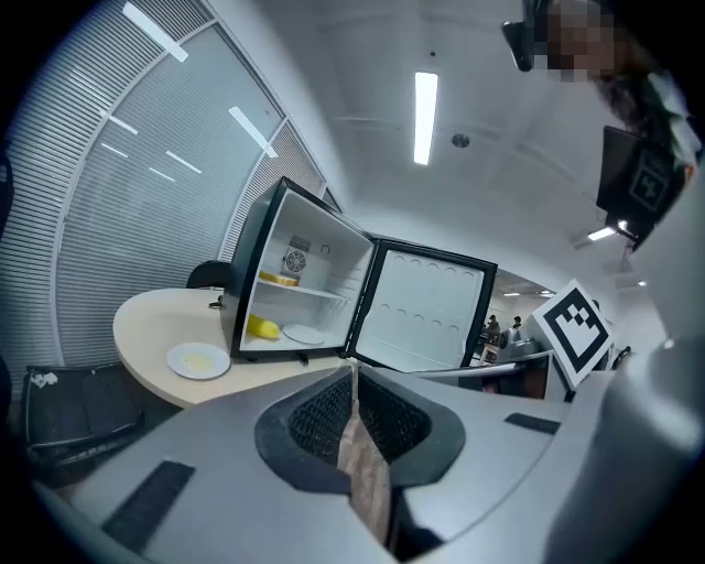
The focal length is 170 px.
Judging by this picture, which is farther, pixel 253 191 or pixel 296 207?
pixel 253 191

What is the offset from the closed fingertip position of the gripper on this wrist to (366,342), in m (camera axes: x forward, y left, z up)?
(0.429, -0.034, -0.145)

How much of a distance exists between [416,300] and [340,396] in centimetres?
48.1

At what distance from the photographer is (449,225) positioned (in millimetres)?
2566

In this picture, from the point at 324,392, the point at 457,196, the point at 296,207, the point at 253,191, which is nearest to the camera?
the point at 324,392

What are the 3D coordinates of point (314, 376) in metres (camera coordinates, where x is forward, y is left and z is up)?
(0.091, 0.024, -0.056)

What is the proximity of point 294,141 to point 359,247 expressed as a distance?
5.489ft

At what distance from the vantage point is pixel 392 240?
572 mm

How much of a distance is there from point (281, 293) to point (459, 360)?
648 millimetres

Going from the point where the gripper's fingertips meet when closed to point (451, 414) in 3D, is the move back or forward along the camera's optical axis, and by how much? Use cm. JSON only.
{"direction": "back", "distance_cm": 6.1}

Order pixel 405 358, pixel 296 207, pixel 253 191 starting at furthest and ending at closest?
pixel 253 191, pixel 405 358, pixel 296 207

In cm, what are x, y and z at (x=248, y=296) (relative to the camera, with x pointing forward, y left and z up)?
(34.0, 23.9, -3.1)

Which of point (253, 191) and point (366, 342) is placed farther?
point (253, 191)

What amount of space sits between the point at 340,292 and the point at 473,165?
315.8 cm

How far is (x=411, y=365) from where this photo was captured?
46.7cm

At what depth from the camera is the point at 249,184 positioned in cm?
114.0

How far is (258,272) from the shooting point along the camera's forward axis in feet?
1.142

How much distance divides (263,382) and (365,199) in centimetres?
335.8

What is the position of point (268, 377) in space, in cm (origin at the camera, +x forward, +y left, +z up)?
(35.4, 21.2, -23.4)

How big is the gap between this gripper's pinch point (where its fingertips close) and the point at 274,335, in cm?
39.7

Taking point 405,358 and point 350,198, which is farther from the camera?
point 350,198

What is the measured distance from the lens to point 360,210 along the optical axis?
310.3cm

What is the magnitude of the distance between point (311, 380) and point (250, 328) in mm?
433

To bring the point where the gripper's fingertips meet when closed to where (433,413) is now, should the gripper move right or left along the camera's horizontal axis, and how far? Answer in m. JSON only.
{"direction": "right", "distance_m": 0.023}

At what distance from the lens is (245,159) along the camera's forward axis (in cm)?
100.6

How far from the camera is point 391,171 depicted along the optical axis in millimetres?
2898

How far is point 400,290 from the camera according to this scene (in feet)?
1.787
